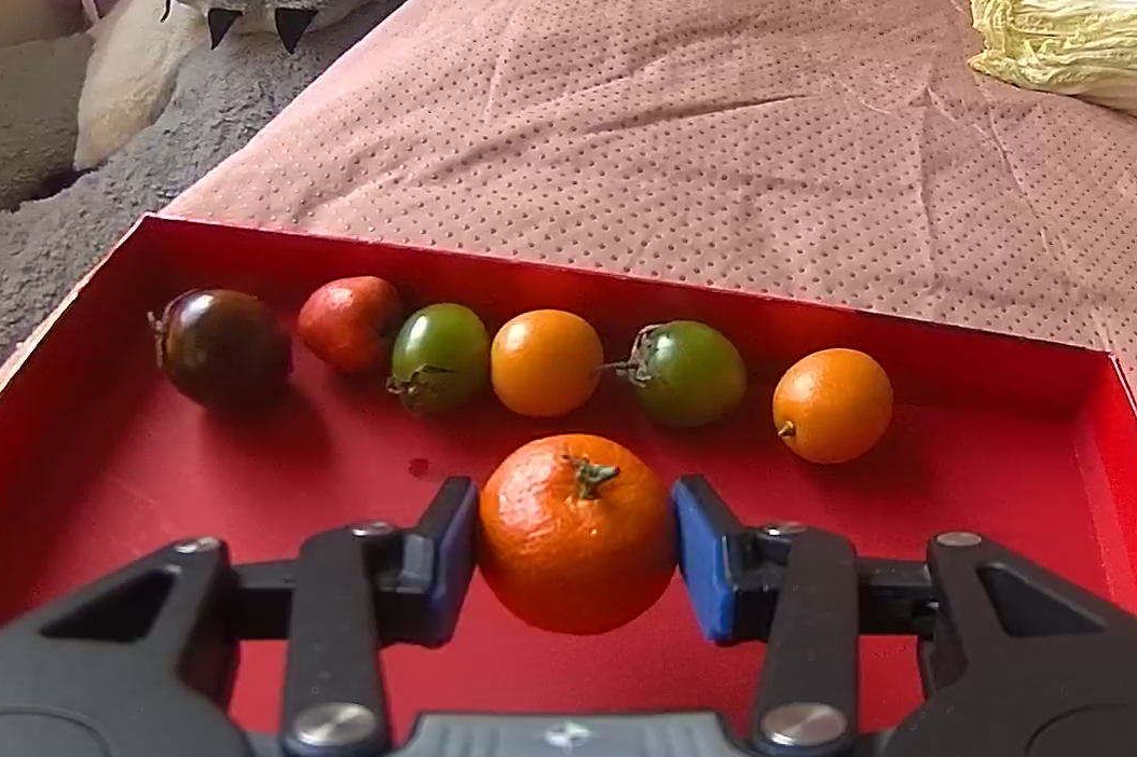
> More than 2 inches wide: is that true of the green tomato seen at [441, 348]?
Nope.
> What's the spatial distance between the red fruit seen at [352, 319] and the dimpled pink cloth bedspread seen at [735, 114]? [inches] Round it.
~8 inches.
